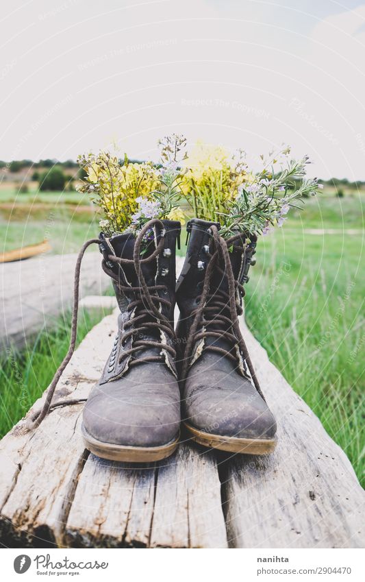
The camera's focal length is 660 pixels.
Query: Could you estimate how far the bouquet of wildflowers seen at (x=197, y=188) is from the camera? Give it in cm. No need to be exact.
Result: Close to 83 cm.
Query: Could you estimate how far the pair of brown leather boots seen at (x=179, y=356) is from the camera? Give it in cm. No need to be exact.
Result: Close to 83 cm.
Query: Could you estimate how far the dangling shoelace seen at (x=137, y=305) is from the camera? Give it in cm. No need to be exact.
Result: Close to 80 cm.
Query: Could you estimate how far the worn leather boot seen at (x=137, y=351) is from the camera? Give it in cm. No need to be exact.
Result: Close to 78 cm.
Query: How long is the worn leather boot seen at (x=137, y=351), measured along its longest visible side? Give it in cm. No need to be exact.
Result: It comes to about 28 cm.
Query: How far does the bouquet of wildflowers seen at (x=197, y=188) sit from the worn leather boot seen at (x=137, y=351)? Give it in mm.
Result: About 218 mm, straight-line.
